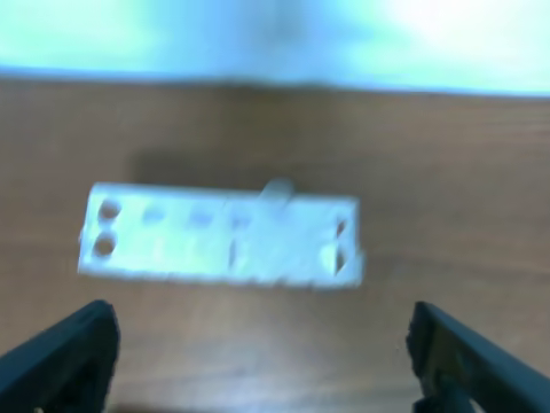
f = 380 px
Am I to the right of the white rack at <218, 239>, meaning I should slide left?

yes

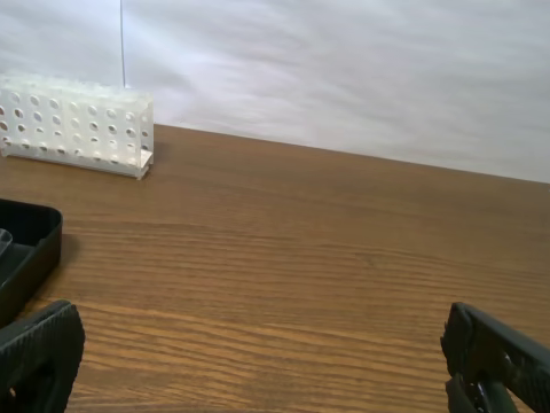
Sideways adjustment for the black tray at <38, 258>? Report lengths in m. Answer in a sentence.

Measured sideways from the fingers, the position of the black tray at <38, 258> is 0.176 m left.

